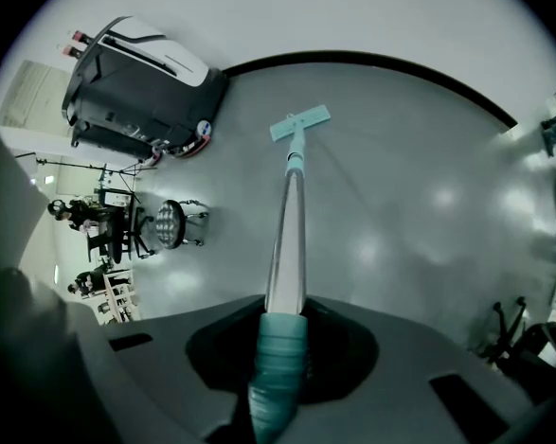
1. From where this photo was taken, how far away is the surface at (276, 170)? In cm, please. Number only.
80.3
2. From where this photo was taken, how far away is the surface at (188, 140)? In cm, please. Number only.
92.4
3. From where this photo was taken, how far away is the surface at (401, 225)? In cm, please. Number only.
56.2
